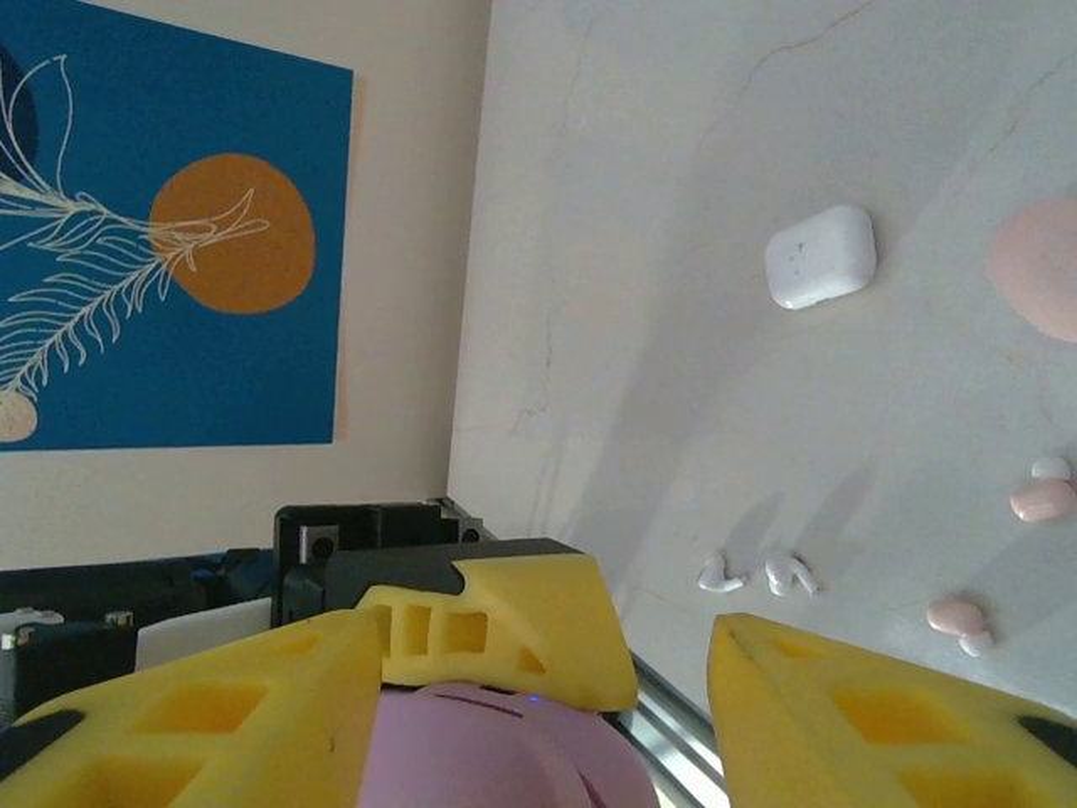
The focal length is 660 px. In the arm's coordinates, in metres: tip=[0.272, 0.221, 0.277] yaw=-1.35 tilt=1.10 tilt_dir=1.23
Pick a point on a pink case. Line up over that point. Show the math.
Pink case: pixel (1042, 270)
Spot straight below the gripper: right of the image
Error right in the image ~ -0.032 m
Error up in the image ~ 0.090 m
Image right, in the arm's axes = (cos(yaw), sin(yaw)) = (cos(-1.35), sin(-1.35)) = (0.219, -0.976)
Image up, in the arm's axes = (-sin(yaw), cos(yaw)) = (0.976, 0.219)
Move = error right * image right + error up * image up = -0.032 * (0.219, -0.976) + 0.090 * (0.976, 0.219) = (0.081, 0.051) m
Goal = tip + move = (0.272, 0.221) + (0.081, 0.051) = (0.353, 0.272) m
Distance to move = sqrt(0.081**2 + 0.051**2) = 0.096 m
Lined up already (within 0.02 m)? 0.096 >= 0.02, so no
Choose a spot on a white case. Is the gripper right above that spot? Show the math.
White case: pixel (823, 256)
Spot straight below the gripper: right of the image
Error right in the image ~ -0.128 m
Error up in the image ~ 0.117 m
Image right, in the arm's axes = (cos(yaw), sin(yaw)) = (cos(-1.35), sin(-1.35)) = (0.219, -0.976)
Image up, in the arm's axes = (-sin(yaw), cos(yaw)) = (0.976, 0.219)
Move = error right * image right + error up * image up = -0.128 * (0.219, -0.976) + 0.117 * (0.976, 0.219) = (0.086, 0.151) m
Goal = tip + move = (0.272, 0.221) + (0.086, 0.151) = (0.358, 0.372) m
Distance to move = sqrt(0.086**2 + 0.151**2) = 0.174 m
Lined up (within 0.02 m)? 0.174 >= 0.02, so no
